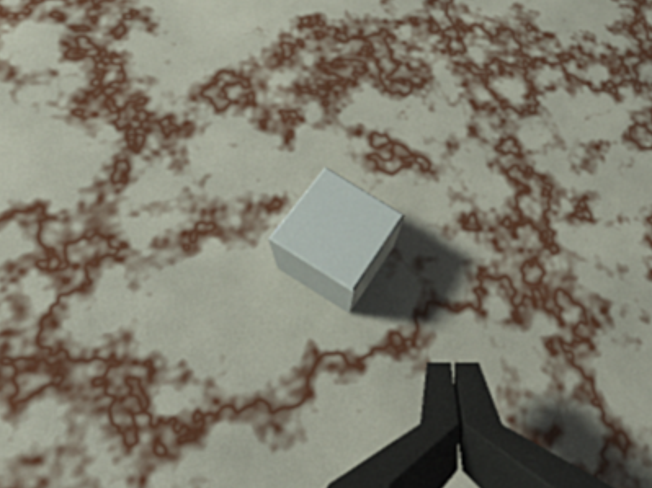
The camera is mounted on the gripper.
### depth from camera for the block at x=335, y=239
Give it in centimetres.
15.9

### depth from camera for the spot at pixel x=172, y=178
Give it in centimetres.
20.4

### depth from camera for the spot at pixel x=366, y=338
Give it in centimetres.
18.0

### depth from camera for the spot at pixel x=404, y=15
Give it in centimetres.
23.7

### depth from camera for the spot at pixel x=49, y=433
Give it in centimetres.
17.0

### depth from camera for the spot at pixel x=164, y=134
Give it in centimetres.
21.1

